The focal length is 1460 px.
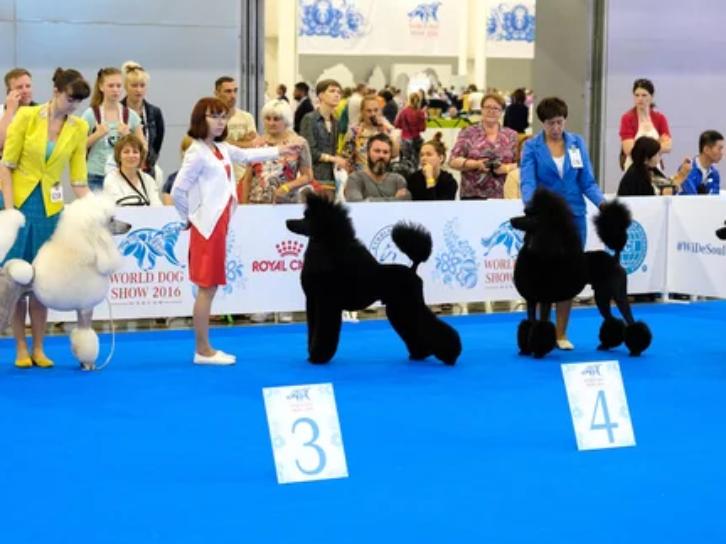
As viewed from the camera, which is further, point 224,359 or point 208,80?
point 208,80

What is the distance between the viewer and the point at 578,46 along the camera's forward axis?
49.5 ft

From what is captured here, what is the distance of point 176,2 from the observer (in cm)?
1313

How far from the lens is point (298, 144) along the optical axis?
8.80 meters

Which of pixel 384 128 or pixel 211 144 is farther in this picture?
pixel 384 128

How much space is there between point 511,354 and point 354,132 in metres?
3.29

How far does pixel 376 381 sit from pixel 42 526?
3184 mm

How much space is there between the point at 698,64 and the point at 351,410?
32.6 feet

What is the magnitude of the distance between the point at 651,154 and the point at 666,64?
16.6 feet

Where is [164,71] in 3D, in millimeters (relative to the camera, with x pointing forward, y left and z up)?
(13173, 1785, 1800)

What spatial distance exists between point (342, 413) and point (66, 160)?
2107 millimetres

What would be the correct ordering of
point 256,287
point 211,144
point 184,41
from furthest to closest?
point 184,41
point 256,287
point 211,144

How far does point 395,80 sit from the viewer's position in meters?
26.6

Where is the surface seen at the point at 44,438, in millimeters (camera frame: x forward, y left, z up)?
(5902, 1287, -674)

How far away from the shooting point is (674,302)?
11.0 meters

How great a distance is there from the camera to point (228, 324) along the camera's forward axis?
9.69 meters

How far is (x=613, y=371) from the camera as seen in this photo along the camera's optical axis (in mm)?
5780

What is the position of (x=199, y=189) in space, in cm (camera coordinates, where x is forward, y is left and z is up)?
(777, 87, 44)

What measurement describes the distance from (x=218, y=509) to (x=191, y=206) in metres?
3.29

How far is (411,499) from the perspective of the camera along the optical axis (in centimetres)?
490

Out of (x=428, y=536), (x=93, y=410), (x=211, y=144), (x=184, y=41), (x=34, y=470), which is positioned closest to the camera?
(x=428, y=536)

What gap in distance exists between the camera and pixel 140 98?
962 cm
